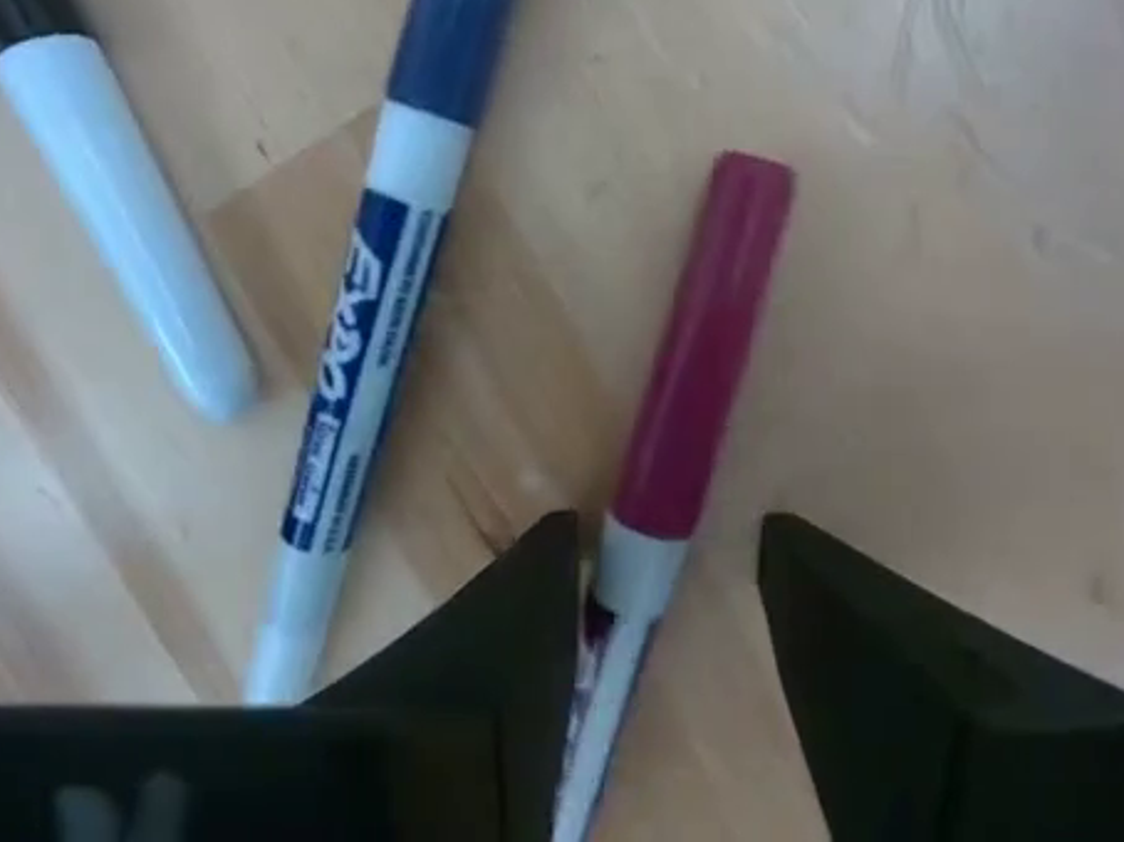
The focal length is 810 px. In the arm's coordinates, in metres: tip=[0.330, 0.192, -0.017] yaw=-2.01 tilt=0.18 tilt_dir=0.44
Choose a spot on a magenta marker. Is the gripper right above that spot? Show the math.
Magenta marker: at (674, 397)
Going straight down, the gripper lands at: (673, 535)
Offset right in the image ≈ 0.000 m
Offset up in the image ≈ 0.023 m
Image right, in the arm's axes = (cos(yaw), sin(yaw)) = (cos(-2.01), sin(-2.01)) = (-0.425, -0.905)
Image up, in the arm's axes = (-sin(yaw), cos(yaw)) = (0.905, -0.425)
Move = offset right × image right + offset up × image up = 0.000 × (-0.425, -0.905) + 0.023 × (0.905, -0.425) = (0.021, -0.010) m
Target = tip + move = (0.330, 0.192) + (0.021, -0.010) = (0.351, 0.182) m
Distance to move = √(0.021² + (-0.010)²) = 0.023 m
Lined up (within 0.02 m)? 0.023 ≥ 0.02, so no
